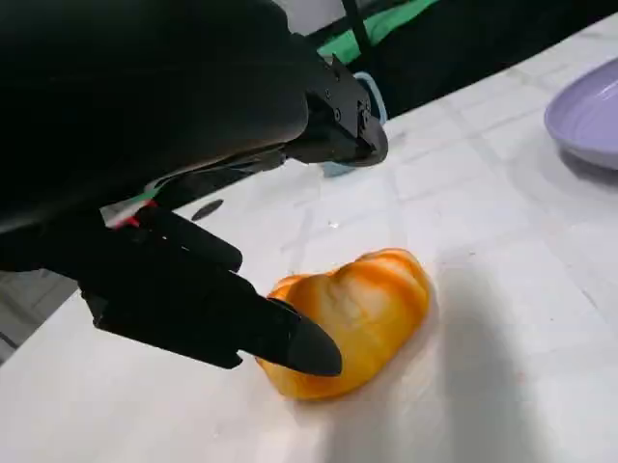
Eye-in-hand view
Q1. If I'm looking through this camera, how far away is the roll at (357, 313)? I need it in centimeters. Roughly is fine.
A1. 18

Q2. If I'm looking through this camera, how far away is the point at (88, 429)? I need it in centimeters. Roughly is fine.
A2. 26

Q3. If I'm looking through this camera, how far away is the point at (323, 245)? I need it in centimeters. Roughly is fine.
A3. 33

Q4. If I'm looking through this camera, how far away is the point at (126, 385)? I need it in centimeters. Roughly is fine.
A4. 29

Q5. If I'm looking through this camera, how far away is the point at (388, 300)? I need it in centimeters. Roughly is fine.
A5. 19

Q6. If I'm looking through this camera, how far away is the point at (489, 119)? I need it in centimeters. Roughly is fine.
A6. 40

